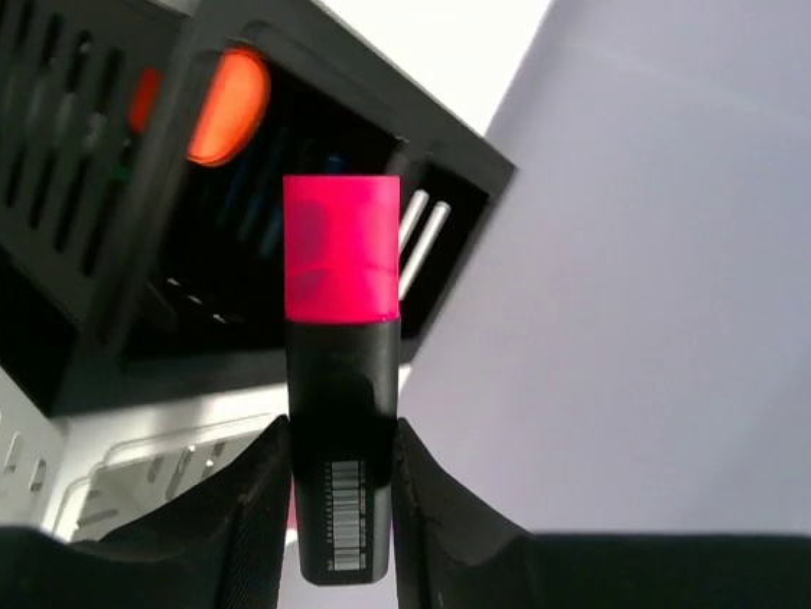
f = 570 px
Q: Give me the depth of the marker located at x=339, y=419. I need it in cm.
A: 13.3 cm.
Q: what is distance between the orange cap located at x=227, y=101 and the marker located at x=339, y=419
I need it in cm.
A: 7.4 cm.
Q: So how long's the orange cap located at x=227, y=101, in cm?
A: 2.5 cm.
